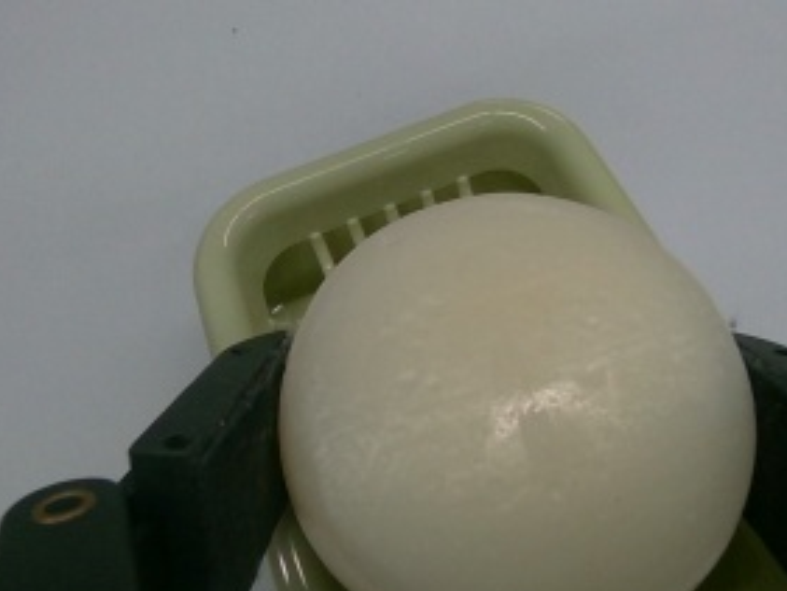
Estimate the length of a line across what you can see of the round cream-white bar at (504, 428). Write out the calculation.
Physical size ≈ 6.0 cm
Opposite edges: (281, 428), (751, 428)
Apparent size = 751 − 281 = 470 px
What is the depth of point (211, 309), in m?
0.115
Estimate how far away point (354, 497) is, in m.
0.070
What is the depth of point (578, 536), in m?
0.067
